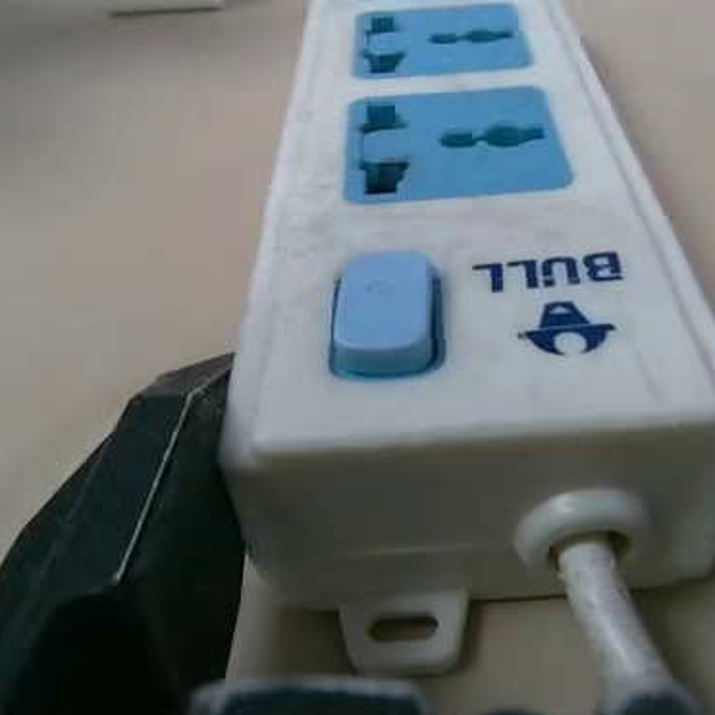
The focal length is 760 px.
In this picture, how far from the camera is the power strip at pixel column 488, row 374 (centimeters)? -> 8.1 cm.
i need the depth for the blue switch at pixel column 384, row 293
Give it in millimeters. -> 86 mm.
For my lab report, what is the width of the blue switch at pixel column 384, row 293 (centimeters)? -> Around 1.1 cm, I'd say.
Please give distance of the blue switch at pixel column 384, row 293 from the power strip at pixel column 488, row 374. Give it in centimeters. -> Roughly 1.5 cm in a straight line.
